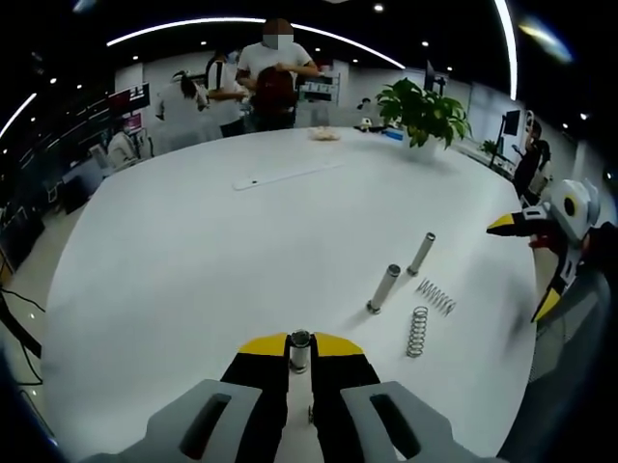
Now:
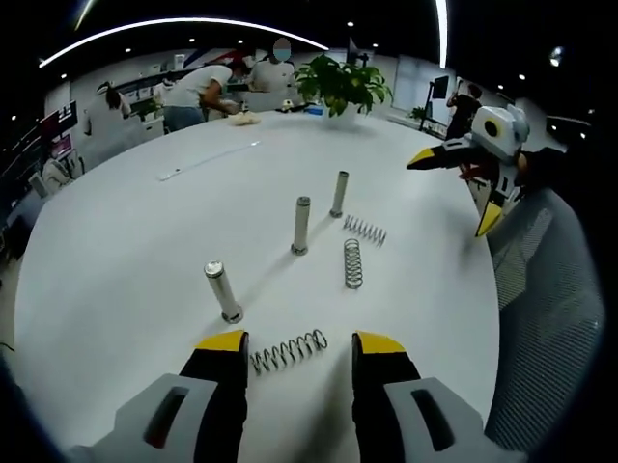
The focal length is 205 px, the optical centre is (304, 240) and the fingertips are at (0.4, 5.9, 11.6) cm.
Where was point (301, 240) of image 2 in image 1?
[379, 302]
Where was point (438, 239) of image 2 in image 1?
[496, 314]
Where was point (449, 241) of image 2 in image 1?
[504, 316]
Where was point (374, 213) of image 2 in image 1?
[446, 276]
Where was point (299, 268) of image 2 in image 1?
[370, 327]
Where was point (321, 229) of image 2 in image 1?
[396, 287]
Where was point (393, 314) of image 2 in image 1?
[438, 388]
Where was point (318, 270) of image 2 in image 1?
[385, 332]
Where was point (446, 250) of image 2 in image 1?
[500, 327]
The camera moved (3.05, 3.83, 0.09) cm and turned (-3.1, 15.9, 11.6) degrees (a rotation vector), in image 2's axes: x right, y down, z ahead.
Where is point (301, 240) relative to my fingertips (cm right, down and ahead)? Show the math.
Match in image 1: (379, 302)
Lens distortion: too large to triangulate
Estimated depth ≈ 19.2 cm
Right of the camera = (x - centre x) · depth / focal length = (301 - 304) · 19.2 / 205 = -0.3 cm
Down from the camera = (y - centre y) · depth / focal length = (240 - 240) · 19.2 / 205 = 0.0 cm
Offset = (right, down, depth) - fingertips = (-0.3, 0.0, 19.2) - (0.4, 5.9, 11.6) = (-0.7, -5.9, 7.6) cm
Between the fingers? no
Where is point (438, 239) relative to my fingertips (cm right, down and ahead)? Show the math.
Match in image 1: (496, 314)
Lens distortion: too large to triangulate
Estimated depth ≈ 24.0 cm
Right of the camera ≈ 18.6 cm
Down from the camera ≈ 0.0 cm
Offset = (right, down, depth) - fingertips = (18.6, 0.0, 24.0) - (0.4, 5.9, 11.6) = (18.2, -5.9, 12.4) cm
Between the fingers? no
